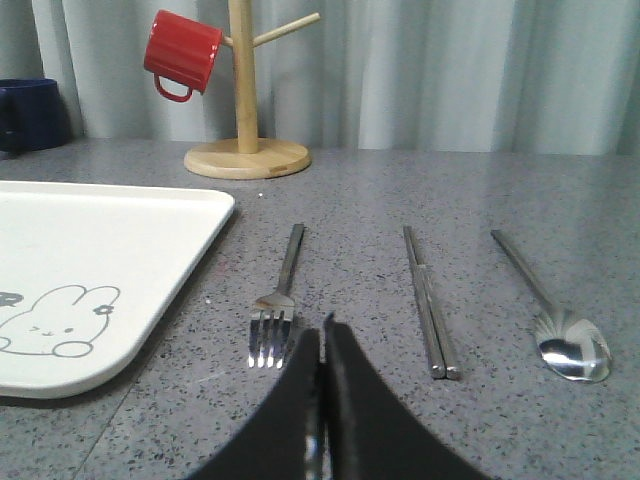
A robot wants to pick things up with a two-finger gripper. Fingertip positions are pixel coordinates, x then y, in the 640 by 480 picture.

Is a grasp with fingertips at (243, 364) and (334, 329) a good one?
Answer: No

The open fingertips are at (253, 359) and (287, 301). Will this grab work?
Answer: No

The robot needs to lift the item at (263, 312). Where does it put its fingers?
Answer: [[233, 323], [313, 326]]

